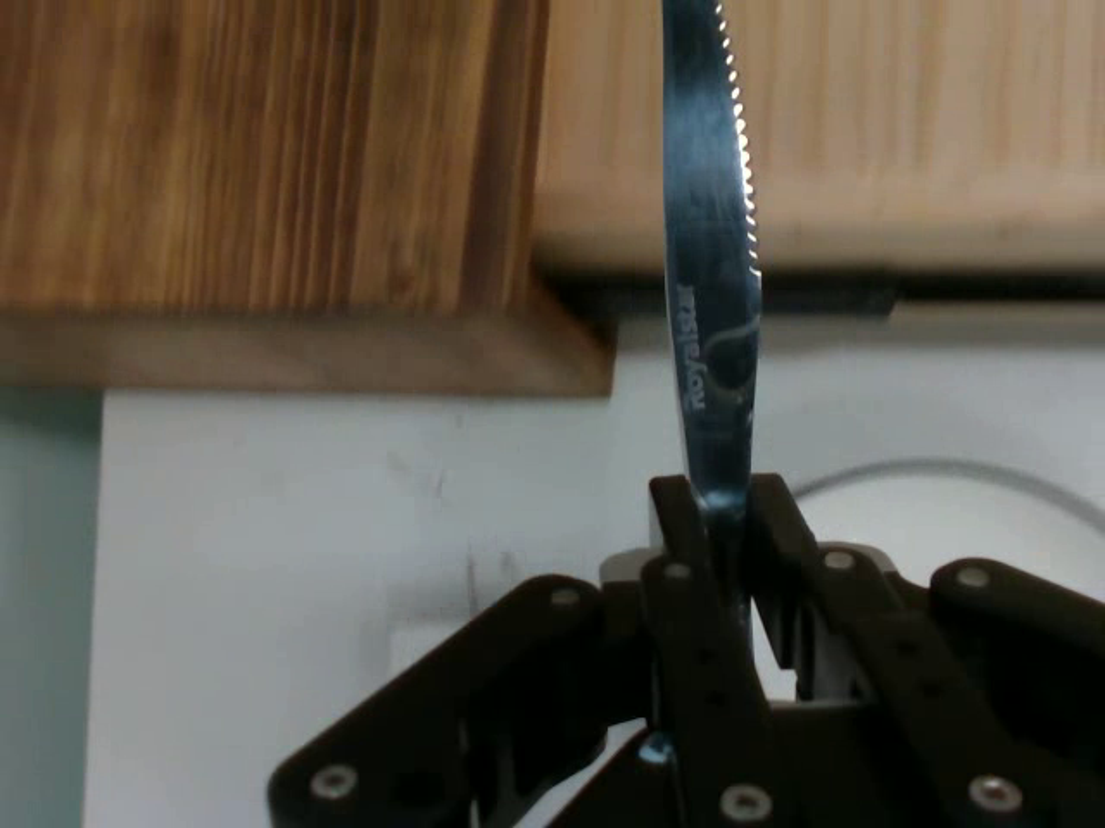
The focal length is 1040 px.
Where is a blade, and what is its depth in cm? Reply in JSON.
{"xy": [708, 180], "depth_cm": 17.1}
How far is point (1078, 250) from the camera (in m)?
0.32
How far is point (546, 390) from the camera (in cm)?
41.7
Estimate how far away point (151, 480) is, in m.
0.48
